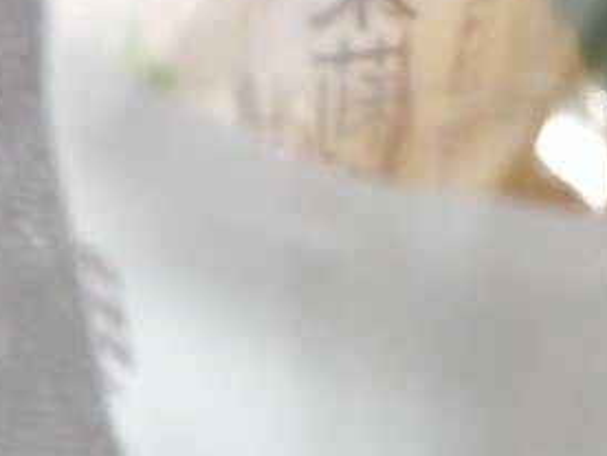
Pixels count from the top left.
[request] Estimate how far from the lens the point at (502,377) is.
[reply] Depth: 0.092 metres.
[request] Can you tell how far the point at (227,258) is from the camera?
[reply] Close to 0.279 metres.
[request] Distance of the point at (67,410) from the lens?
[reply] Maybe 0.350 metres.
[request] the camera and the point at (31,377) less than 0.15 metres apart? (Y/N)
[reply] N
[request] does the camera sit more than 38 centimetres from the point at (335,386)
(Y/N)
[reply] N
